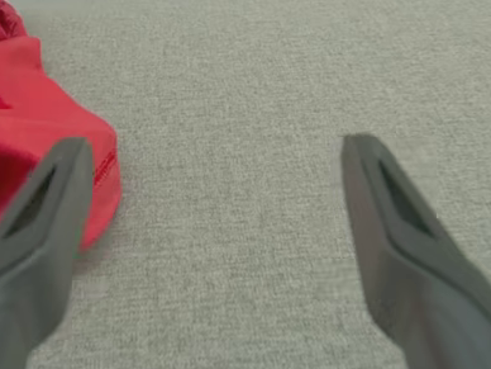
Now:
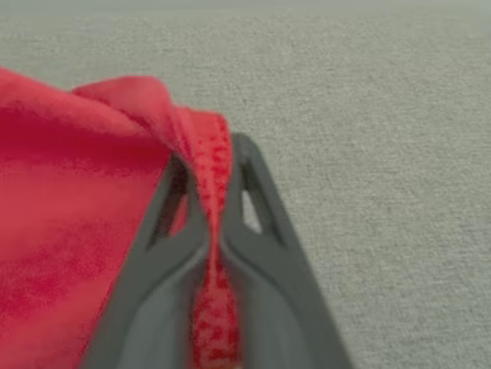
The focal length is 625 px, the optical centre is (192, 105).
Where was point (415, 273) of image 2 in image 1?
out of view
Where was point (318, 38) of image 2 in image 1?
[412, 7]
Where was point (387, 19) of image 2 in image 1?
out of view
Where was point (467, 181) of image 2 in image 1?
out of view
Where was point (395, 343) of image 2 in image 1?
out of view
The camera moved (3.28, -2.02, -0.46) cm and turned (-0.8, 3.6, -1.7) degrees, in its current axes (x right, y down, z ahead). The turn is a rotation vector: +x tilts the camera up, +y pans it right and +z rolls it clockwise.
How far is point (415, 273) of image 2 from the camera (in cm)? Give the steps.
In image 1: out of view, so can't triangulate
Estimated depth: about 23.6 cm
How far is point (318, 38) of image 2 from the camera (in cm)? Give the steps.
In image 1: (412, 7)
Lens distortion: small
Corrected for the turn = (412, 7) rotated by (0.8, -3.6, 1.7) degrees = (372, 6)
Shift in x = 372 - 318 = 54 px
Pixels from centre = 372 - 192 = 180 px
Depth = (focal length * move right - pixels from centre * move ahead) / shift = (625 * 3.28 - 180 * (-0.46)) / 54 = (2050 - (-82.8)) / 54 = 2132.8 / 54 = 39.5 cm
